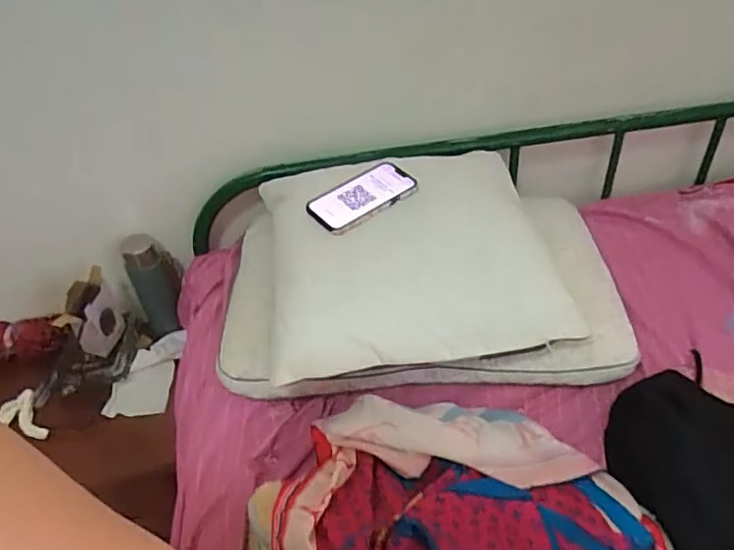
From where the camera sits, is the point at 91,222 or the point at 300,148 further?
the point at 91,222

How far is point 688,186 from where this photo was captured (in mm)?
1102

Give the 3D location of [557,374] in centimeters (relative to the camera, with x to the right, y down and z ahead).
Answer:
(26.9, 14.1, 81.2)

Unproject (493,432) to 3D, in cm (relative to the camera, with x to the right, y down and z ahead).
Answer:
(15.3, 19.1, 69.9)

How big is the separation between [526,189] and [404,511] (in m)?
0.73

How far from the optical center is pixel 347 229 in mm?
807

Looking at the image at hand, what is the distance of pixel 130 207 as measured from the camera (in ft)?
3.36

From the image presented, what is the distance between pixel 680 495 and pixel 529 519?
0.23 metres

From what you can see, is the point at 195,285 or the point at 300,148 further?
the point at 195,285

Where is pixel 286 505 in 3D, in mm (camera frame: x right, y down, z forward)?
(-88, 250, 628)

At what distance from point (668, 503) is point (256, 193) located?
75.8cm

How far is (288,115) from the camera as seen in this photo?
31.71 inches

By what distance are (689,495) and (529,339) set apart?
0.26m

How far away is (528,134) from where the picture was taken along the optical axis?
976mm

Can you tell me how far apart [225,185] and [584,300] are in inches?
24.16

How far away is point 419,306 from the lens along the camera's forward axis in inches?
28.49

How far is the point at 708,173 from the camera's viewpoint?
3.585 feet

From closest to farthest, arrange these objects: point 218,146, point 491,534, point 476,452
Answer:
point 491,534
point 476,452
point 218,146

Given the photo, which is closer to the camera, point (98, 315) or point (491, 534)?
point (491, 534)

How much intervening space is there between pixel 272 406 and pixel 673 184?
0.88 metres

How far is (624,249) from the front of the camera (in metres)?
1.01

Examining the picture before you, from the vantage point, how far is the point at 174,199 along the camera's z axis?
1.01 metres

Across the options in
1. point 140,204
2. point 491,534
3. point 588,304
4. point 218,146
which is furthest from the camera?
point 140,204
